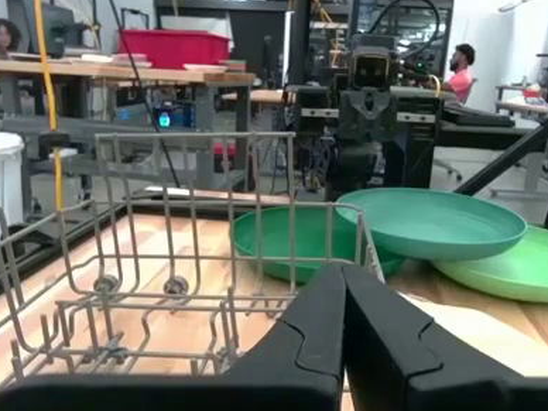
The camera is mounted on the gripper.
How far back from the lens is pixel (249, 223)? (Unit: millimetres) 703mm
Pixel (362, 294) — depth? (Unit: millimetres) 87mm
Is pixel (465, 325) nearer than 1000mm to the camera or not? yes
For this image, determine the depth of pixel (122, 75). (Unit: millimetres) 2302mm
